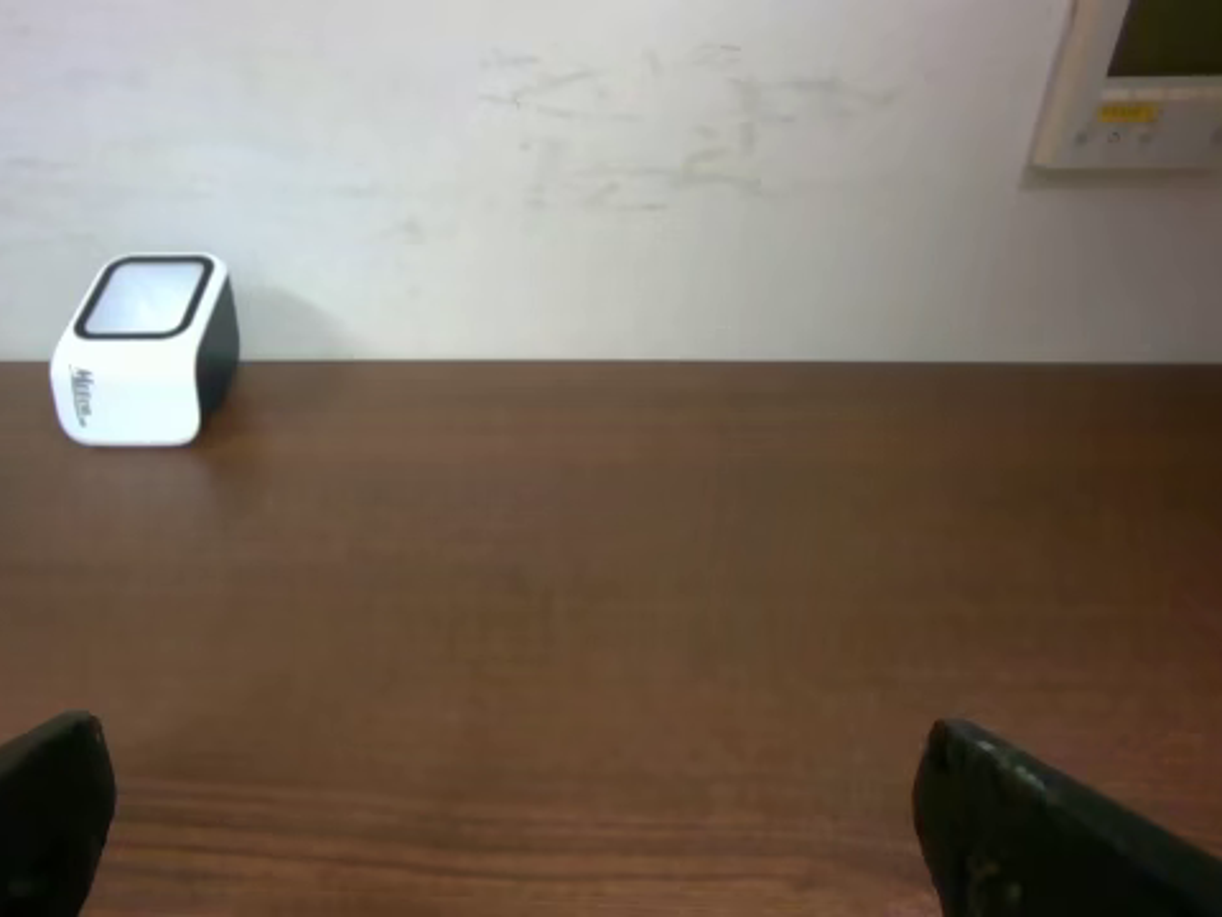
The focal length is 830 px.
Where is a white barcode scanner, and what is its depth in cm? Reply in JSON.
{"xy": [146, 357], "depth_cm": 49.4}
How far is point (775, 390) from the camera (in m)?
0.57
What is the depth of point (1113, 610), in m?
0.37
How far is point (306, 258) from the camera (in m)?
0.60
